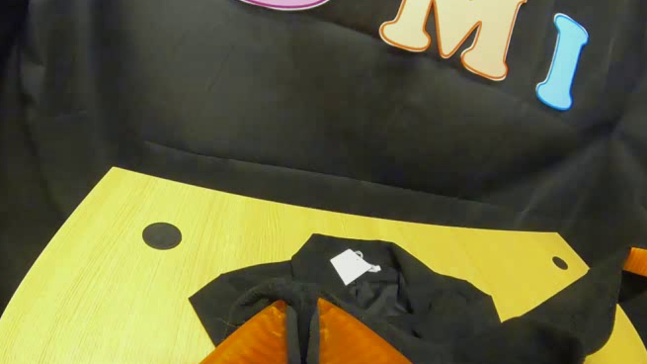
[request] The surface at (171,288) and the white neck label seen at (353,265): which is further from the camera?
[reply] I think the white neck label seen at (353,265).
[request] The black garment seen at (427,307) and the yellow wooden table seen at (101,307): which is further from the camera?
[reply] I think the black garment.
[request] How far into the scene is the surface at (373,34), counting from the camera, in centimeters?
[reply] It's roughly 52.8 cm from the lens.
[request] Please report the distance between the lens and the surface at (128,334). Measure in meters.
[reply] The surface at (128,334) sits about 0.228 m away.
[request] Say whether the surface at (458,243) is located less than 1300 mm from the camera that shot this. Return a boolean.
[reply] True
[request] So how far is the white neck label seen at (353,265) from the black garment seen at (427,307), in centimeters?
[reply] 12.3 cm
